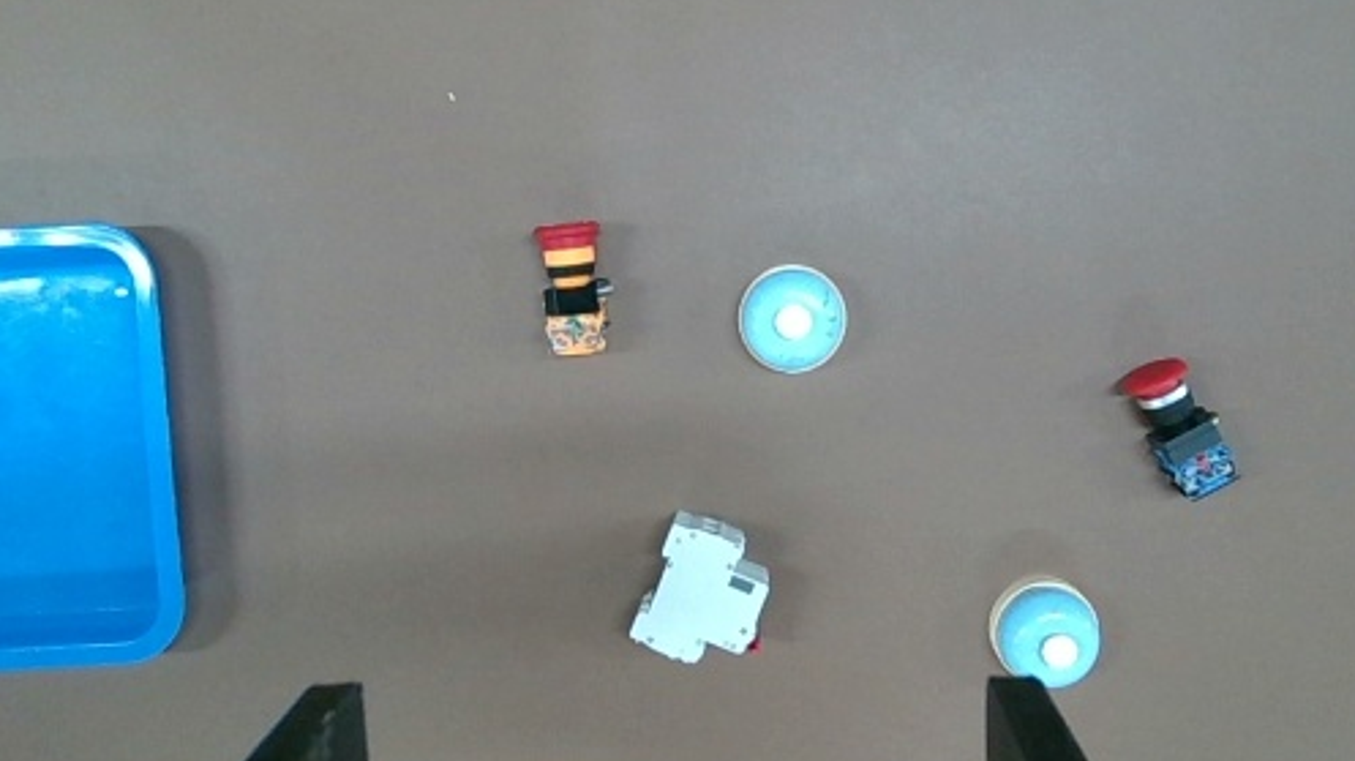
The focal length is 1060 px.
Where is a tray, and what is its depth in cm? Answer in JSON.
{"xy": [20, 467], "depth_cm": 65.3}
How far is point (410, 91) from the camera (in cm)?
63.8
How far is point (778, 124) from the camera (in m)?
0.635
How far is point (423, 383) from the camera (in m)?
0.648
